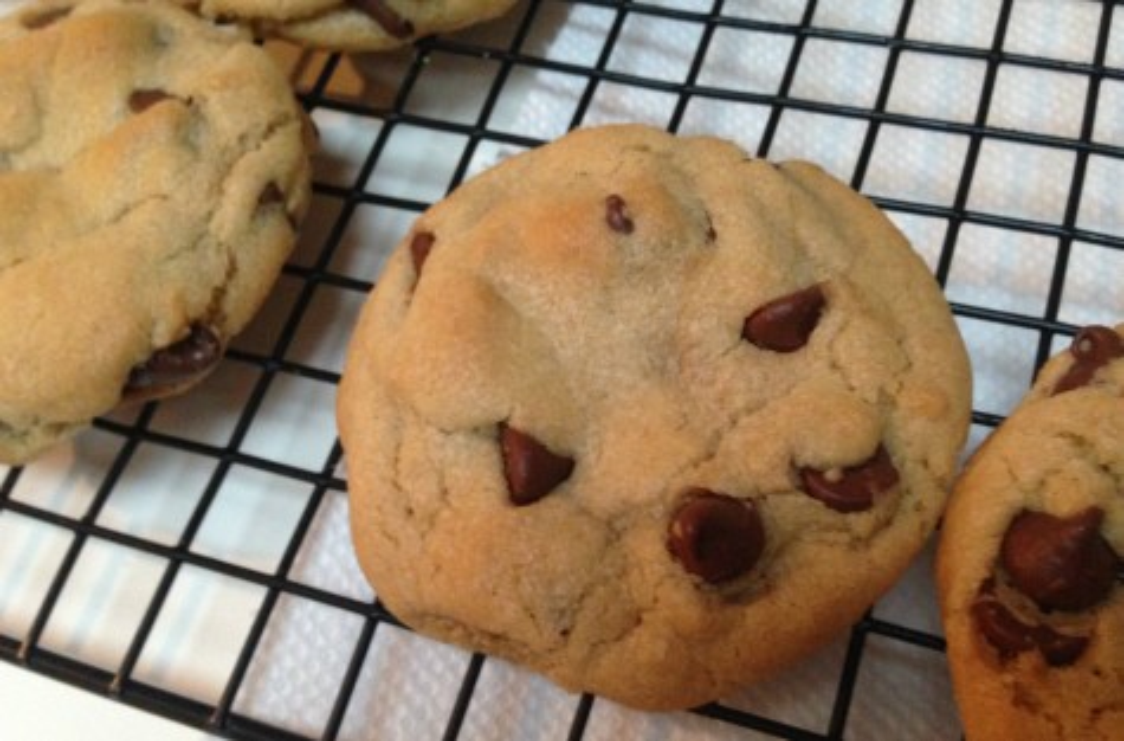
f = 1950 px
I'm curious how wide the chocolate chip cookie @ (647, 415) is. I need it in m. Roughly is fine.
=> Maybe 0.08 meters.
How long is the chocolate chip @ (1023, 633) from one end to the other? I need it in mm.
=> Best guess, 13 millimeters.
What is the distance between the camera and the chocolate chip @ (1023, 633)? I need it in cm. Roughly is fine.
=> I'd estimate 23 centimeters.
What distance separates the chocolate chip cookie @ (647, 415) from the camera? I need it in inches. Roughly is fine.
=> Roughly 10 inches.
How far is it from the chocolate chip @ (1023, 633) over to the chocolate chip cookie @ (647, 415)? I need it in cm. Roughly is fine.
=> The distance is about 5 centimeters.
